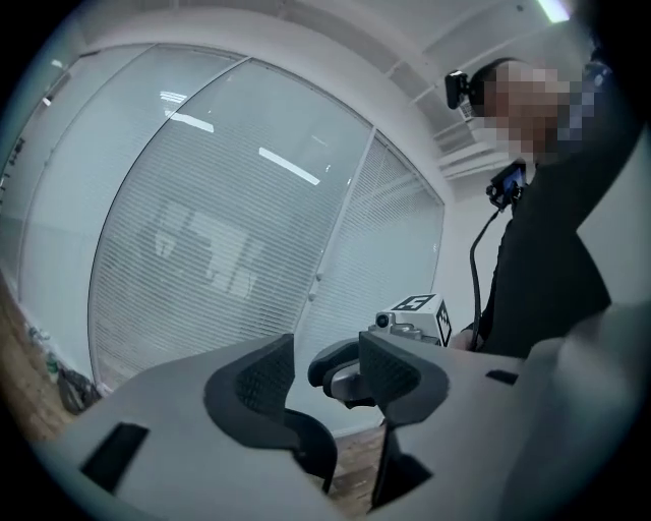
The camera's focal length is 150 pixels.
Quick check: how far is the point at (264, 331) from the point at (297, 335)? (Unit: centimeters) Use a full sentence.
The straight-line distance between the point at (264, 331) and the point at (297, 335) is 15.5 cm.

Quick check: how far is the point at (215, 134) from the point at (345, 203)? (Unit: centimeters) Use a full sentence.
The straight-line distance between the point at (215, 134) and the point at (345, 203) is 75.7 cm.

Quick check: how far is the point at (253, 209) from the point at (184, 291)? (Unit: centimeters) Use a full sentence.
The straight-line distance between the point at (253, 209) and the point at (184, 291) is 47.0 cm.

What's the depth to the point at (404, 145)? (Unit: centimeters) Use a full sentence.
In this image, the depth of the point at (404, 145) is roughly 104.8 cm.

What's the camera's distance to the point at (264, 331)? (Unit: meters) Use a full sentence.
The point at (264, 331) has a depth from the camera of 0.646 m.

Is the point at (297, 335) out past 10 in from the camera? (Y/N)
Y

